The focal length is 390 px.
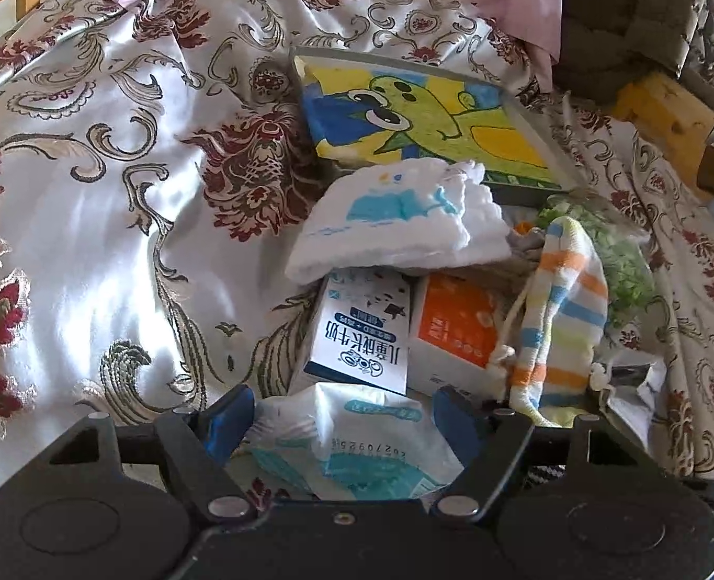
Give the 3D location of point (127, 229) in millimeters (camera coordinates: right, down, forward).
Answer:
(-117, -32, 175)

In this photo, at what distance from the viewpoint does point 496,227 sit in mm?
215

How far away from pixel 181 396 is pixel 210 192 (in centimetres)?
16.4

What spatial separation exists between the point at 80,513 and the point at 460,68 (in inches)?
26.15

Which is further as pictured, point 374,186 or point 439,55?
point 439,55

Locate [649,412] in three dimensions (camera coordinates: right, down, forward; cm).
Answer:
(23.6, 9.5, 23.8)

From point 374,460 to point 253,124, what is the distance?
0.293 m

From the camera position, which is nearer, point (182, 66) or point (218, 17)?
point (182, 66)

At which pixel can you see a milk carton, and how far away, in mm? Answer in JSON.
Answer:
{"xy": [361, 336], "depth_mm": 203}

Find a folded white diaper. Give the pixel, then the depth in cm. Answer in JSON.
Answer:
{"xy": [392, 222], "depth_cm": 20.5}

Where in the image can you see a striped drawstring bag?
[559, 316]

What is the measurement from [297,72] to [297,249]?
0.954 ft

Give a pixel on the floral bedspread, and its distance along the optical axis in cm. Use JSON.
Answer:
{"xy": [94, 190], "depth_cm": 17.5}

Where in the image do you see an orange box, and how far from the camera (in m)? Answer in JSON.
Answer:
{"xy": [454, 332], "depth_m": 0.214}

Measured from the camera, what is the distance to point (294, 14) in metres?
0.449

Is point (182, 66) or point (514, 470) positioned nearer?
point (514, 470)

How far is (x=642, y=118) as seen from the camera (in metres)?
0.587

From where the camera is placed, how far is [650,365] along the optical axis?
0.210 meters

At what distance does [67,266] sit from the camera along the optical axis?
143 mm

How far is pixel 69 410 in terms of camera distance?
0.421ft

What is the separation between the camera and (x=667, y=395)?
10.61 inches

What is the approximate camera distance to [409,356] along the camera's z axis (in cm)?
20.9
